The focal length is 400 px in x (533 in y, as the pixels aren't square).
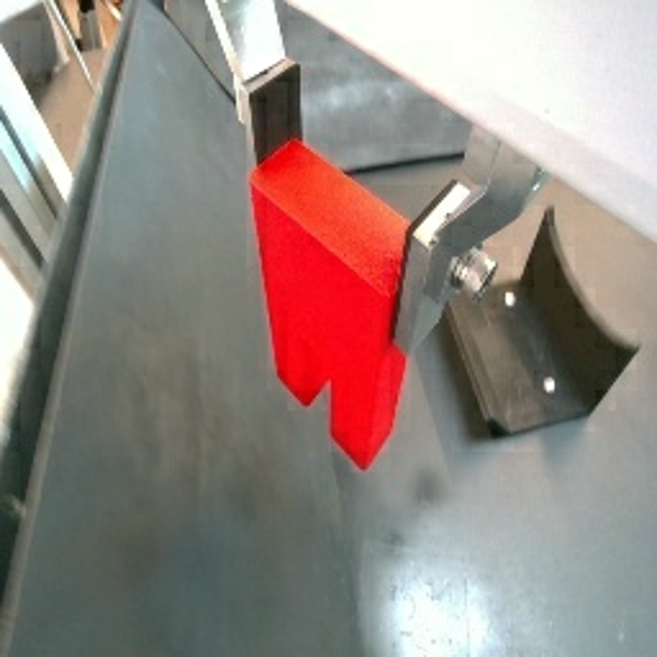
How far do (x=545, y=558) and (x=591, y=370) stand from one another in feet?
0.394

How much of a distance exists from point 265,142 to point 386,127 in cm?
39.5

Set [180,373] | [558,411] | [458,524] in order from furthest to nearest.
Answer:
[558,411] → [458,524] → [180,373]

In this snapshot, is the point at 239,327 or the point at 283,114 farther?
the point at 239,327

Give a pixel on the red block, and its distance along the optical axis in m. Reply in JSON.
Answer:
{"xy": [329, 298], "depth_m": 0.145}

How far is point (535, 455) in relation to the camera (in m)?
0.328

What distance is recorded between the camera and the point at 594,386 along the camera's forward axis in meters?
0.324

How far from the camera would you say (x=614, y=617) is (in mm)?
271

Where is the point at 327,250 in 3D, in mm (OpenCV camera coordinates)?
(2, -19, 131)

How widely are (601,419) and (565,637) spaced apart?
14.3 cm

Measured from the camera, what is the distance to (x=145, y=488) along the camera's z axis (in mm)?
210

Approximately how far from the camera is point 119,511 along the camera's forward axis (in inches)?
7.74

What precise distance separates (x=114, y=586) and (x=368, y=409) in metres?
0.131

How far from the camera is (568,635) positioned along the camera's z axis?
0.268 m

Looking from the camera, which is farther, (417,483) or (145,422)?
(417,483)

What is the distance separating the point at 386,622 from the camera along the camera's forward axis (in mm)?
277

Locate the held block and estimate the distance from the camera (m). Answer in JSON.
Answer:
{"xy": [332, 273], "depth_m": 0.136}

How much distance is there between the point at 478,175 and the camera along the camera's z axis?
0.314 ft

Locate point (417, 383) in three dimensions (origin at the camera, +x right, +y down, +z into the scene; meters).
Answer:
(0.087, 0.038, 0.364)
